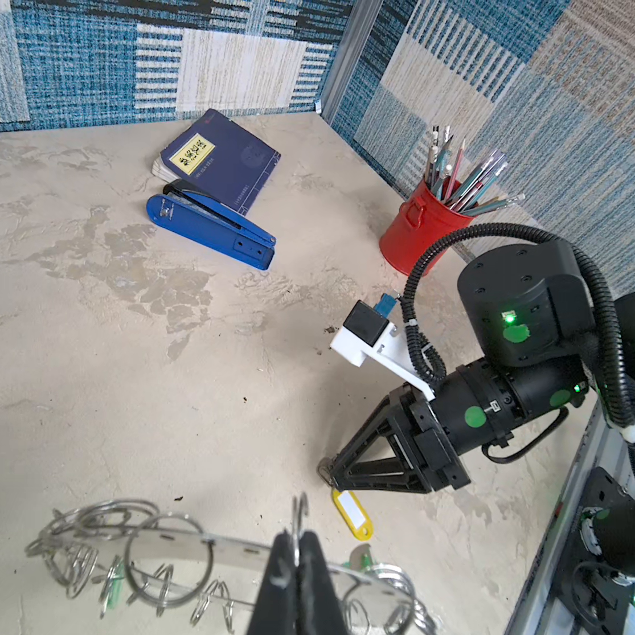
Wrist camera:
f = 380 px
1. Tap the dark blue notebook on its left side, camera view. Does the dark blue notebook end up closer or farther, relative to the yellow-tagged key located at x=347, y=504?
closer
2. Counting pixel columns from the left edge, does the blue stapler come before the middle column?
yes
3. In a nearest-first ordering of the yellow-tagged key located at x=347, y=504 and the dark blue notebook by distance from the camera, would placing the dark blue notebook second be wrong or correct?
correct
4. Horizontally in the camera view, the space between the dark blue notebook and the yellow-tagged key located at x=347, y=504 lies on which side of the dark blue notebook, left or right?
right
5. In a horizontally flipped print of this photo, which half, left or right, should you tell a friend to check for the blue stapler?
right
